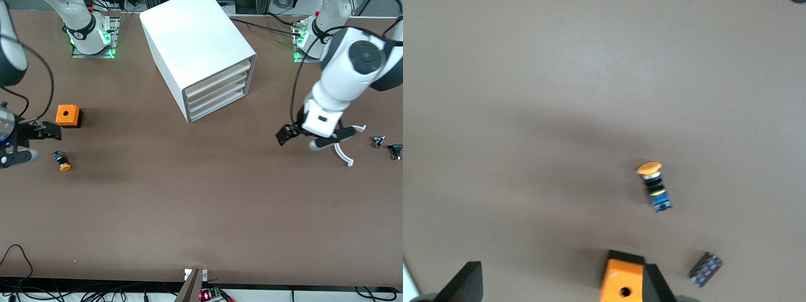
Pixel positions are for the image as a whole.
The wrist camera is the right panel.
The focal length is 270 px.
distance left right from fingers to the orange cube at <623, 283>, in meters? 0.082 m right
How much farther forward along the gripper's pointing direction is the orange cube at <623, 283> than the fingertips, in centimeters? 28.3 cm
